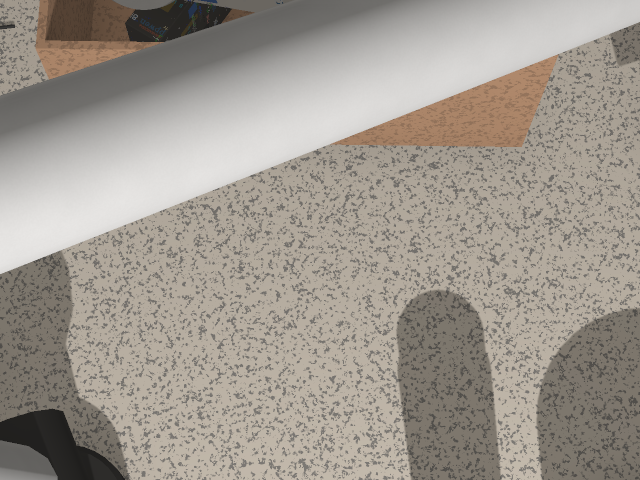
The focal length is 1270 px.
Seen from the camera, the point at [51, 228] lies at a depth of 453 millimetres.
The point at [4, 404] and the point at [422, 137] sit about 405 millimetres from each other.
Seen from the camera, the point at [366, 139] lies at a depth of 1073 millimetres.
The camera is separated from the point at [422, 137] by 1068 millimetres.
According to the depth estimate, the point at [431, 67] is 529 millimetres from the camera.
